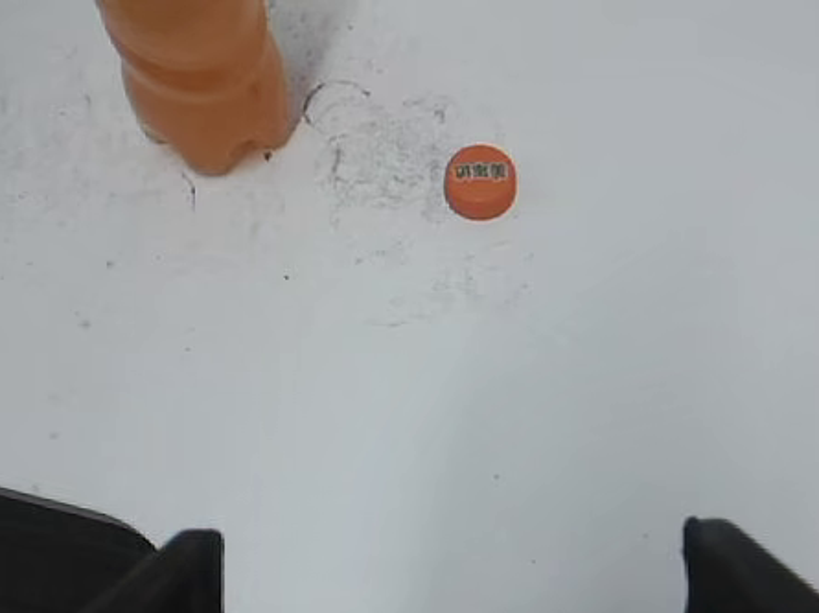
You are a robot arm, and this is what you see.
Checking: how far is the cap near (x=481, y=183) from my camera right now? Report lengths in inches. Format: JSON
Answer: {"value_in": 13.7}
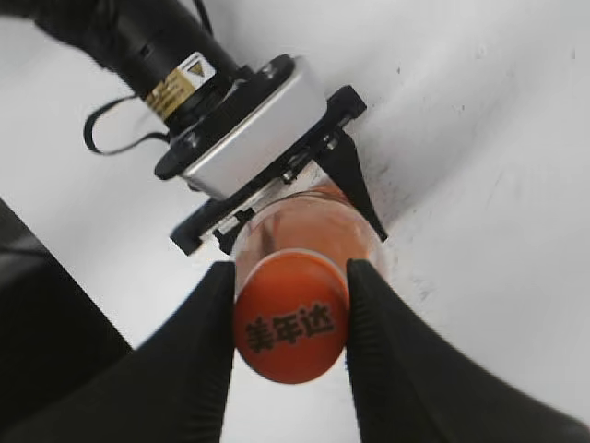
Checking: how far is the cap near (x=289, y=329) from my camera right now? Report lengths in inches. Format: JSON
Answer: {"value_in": 3.9}
